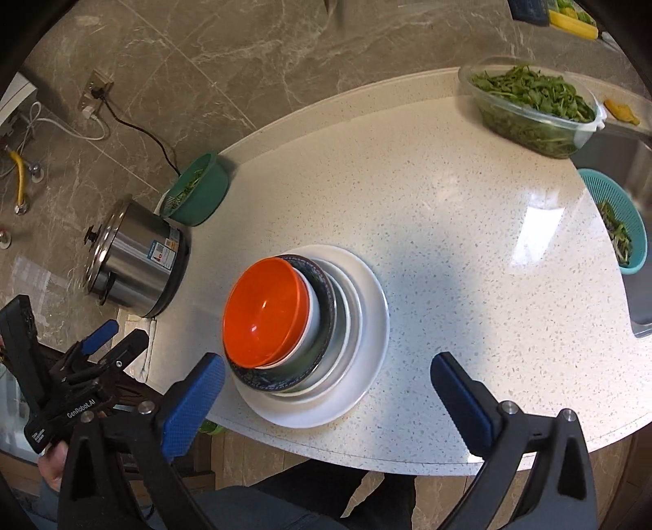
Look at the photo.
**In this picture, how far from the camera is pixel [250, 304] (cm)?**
26.4

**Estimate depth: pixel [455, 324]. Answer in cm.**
22.9

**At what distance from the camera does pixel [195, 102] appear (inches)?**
15.6

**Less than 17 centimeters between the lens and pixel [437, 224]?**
no

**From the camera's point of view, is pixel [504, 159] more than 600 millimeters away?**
no

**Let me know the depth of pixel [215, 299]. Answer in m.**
0.415

